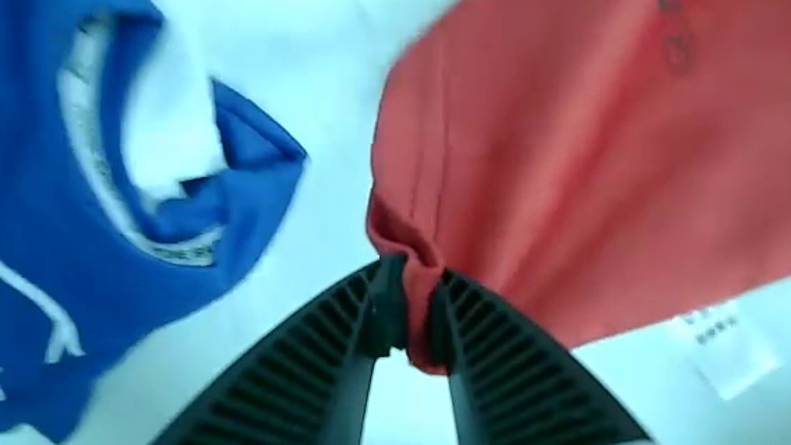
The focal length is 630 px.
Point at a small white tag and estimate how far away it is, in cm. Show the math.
Location: (733, 355)
Edges: (694, 365), (752, 323)
Span in the image = sqrt((752 - 694)^2 + (365 - 323)^2) = 72 px
Physical span ≈ 2.7 cm
Distance = focal length * physical span / span in the image = 630 * 2.7 / 72 = 23.6 cm
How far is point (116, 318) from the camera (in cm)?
21.3
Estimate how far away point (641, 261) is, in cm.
20.0
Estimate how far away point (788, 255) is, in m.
0.204
